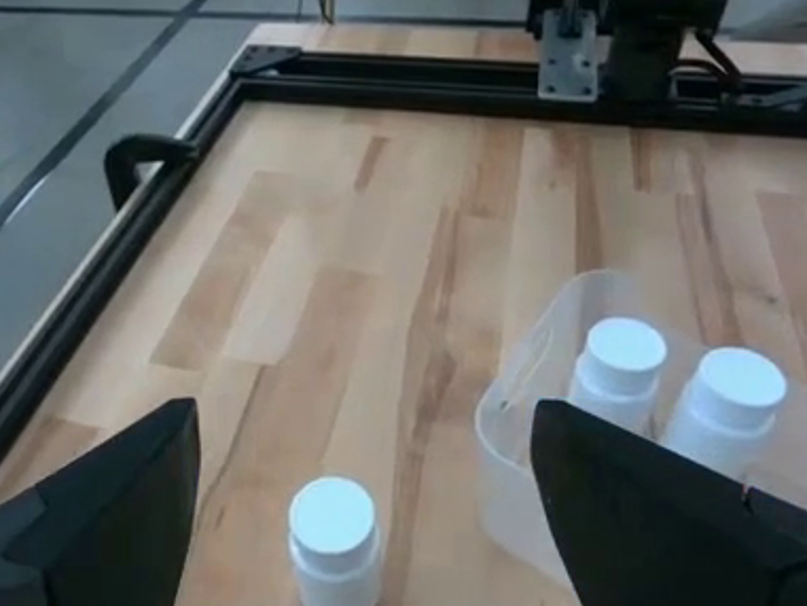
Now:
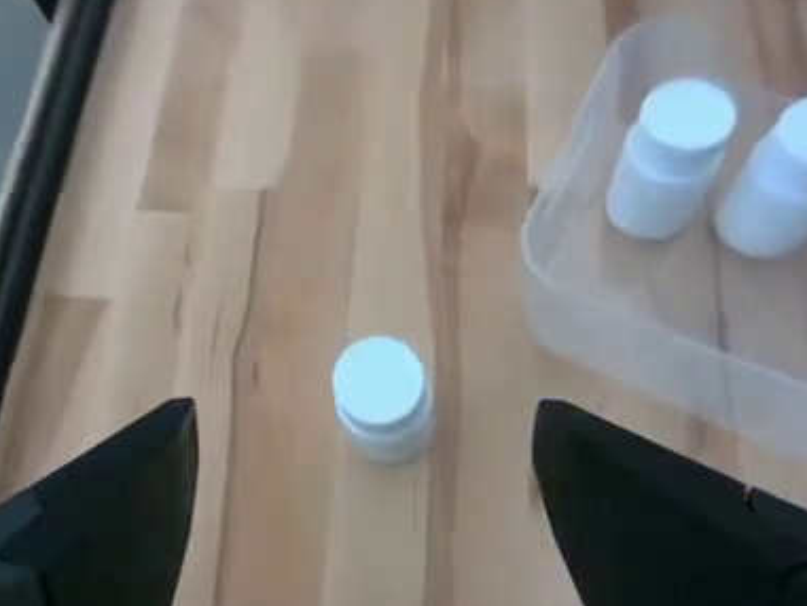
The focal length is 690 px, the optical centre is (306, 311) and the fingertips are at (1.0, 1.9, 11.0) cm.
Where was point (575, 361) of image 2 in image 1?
[518, 557]
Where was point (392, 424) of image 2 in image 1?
[340, 559]
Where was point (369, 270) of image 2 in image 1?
[344, 444]
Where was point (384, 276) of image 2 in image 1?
[356, 451]
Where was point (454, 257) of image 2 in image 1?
[422, 446]
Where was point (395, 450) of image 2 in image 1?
[338, 598]
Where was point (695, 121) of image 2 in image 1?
[632, 348]
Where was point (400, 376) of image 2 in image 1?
[354, 512]
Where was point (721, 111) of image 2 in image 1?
[653, 344]
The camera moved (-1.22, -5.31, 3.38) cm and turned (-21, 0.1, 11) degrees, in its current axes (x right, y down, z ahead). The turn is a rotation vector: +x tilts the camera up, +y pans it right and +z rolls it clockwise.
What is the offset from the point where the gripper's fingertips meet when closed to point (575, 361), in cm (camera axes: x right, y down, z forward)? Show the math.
Match in image 1: (518, 557)
Lens distortion: small
Corrected for the turn = (518, 557) rotated by (21, -0.1, -11) degrees = (524, 254)
Parallax in y = 254 − 361 = -107 px
Pixels from centre = 254 − 311 = -57 px
Depth = (focal length × move down − pixels from centre × move ahead) ÷ parallax = (690 × (-5.31) − (-57) × 3.38) ÷ (-107) = (-3663.9 − (-192.66)) ÷ (-107) = -3471.24 ÷ (-107) = 32.4 cm
Right of the camera = (x − centre x) × depth ÷ focal length = (575 − 306) × 32.4 ÷ 690 = 12.6 cm
Down from the camera = (y − centre y) × depth ÷ focal length = (361 − 311) × 32.4 ÷ 690 = 2.3 cm
Offset = (right, down, depth) − fingertips = (12.6, 2.3, 32.4) − (1.0, 1.9, 11.0) = (11.6, 0.4, 21.4) cm
If I closed now, would that point be between the fingertips? no
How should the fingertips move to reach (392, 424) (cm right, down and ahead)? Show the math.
Match in image 1: (340, 559)
Lens distortion: small
Corrected for the turn = (340, 559) rotated by (21, -0.1, -11) degrees = (357, 288)
Parallax in y = 288 − 424 = -136 px
Pixels from centre = 288 − 311 = -23 px
Depth = (focal length × move down − pixels from centre × move ahead) ÷ parallax = (690 × (-5.31) − (-23) × 3.38) ÷ (-136) = (-3663.9 − (-77.74)) ÷ (-136) = -3586.16 ÷ (-136) = 26.4 cm
Right of the camera = (x − centre x) × depth ÷ focal length = (392 − 306) × 26.4 ÷ 690 = 3.3 cm
Down from the camera = (y − centre y) × depth ÷ focal length = (424 − 311) × 26.4 ÷ 690 = 4.3 cm
Offset = (right, down, depth) − fingertips = (3.3, 4.3, 26.4) − (1.0, 1.9, 11.0) = (2.3, 2.4, 15.4) cm
If I closed now, would that point be between the fingertips? no
